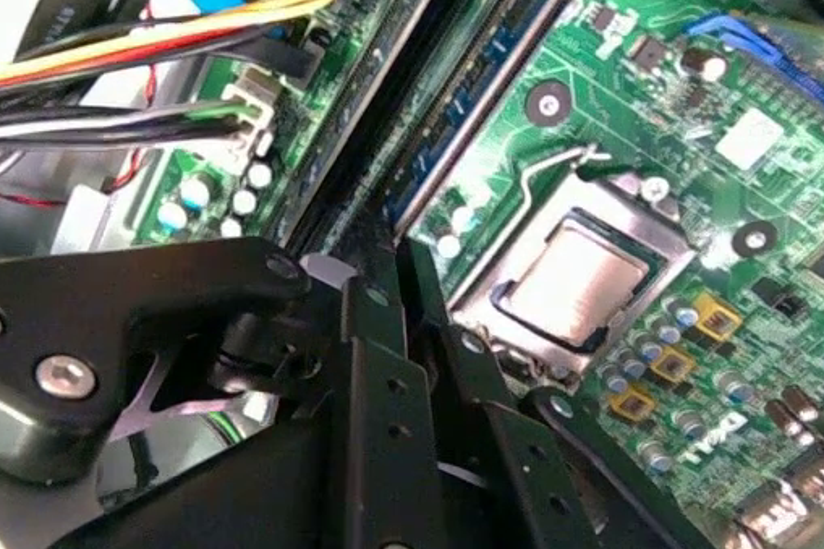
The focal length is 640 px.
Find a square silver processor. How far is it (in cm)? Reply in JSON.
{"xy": [583, 279], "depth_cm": 18.5}
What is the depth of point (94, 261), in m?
0.093
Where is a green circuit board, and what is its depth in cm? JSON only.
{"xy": [745, 149], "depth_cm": 17.0}
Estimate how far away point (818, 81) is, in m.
0.149
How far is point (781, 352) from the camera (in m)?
0.202
